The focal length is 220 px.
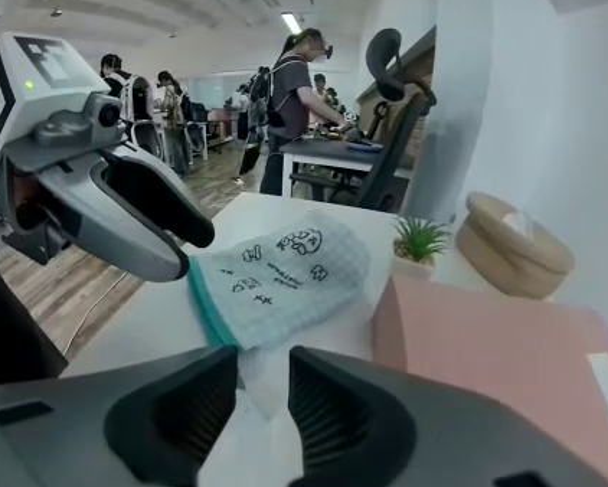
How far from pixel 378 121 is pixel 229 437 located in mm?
2706

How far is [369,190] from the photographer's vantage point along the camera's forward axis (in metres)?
0.552

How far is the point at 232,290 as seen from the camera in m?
0.206

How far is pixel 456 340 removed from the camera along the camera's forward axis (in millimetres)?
131

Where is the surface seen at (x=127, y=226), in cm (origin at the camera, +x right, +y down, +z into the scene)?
(-9.2, -0.9, 9.1)

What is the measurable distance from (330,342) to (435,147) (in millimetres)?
720

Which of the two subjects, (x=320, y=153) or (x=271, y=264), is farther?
(x=320, y=153)

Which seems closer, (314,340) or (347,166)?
(314,340)

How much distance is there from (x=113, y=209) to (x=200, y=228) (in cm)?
5.7

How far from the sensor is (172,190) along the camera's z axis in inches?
5.19

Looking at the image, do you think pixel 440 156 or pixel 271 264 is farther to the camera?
pixel 440 156

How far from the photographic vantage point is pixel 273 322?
0.183m

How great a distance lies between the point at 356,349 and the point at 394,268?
10.3 centimetres

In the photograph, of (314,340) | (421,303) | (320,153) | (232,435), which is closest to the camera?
(232,435)

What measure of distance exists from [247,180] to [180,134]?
1.245 meters

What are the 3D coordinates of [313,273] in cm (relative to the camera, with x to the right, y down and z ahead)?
(1.0, 3.0, 22.0)

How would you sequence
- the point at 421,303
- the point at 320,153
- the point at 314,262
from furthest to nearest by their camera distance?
1. the point at 320,153
2. the point at 314,262
3. the point at 421,303

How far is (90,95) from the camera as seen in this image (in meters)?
0.086

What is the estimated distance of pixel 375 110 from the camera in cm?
223.4

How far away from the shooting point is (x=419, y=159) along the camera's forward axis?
0.758m

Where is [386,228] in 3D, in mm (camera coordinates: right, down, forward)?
(154, -28, 398)

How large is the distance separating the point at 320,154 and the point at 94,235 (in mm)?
1190

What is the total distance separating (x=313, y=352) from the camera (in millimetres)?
95
